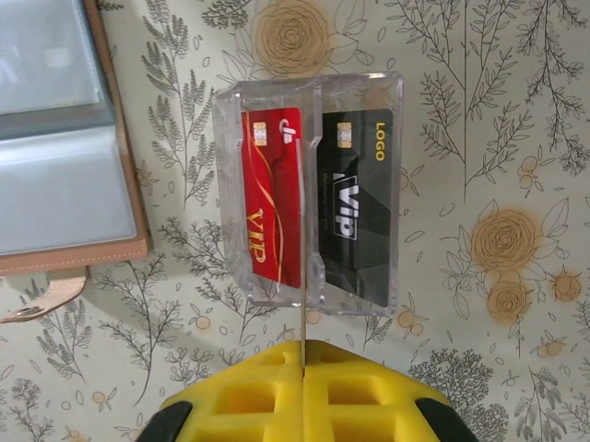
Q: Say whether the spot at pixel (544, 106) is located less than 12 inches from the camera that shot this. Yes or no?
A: yes
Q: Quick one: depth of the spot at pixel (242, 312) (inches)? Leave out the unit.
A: 8.9
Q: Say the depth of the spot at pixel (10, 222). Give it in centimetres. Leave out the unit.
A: 19.5
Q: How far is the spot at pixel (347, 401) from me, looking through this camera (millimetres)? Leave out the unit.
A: 71
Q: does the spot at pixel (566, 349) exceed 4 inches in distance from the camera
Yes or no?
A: yes
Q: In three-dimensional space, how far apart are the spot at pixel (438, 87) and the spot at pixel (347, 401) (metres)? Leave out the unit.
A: 0.181
